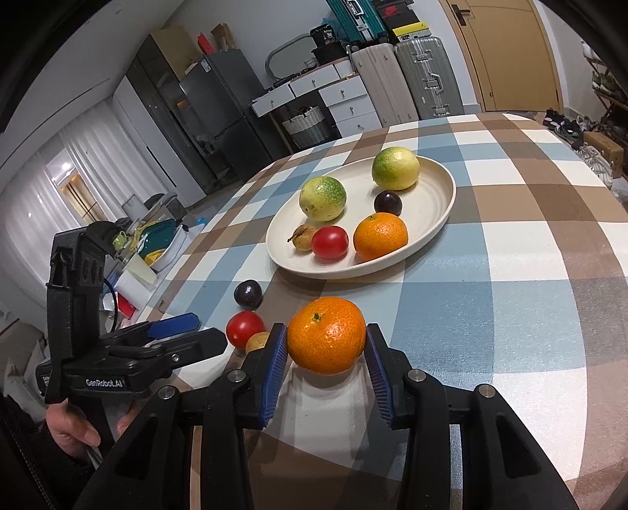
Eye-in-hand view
Point (136, 267) lies at roughly 61.4 centimetres from the camera.
The segment joining point (358, 91) and point (167, 358) has a length of 192.8 centimetres.
The depth of point (358, 91) minus the depth of point (375, 136) comes out to 97.1 centimetres.
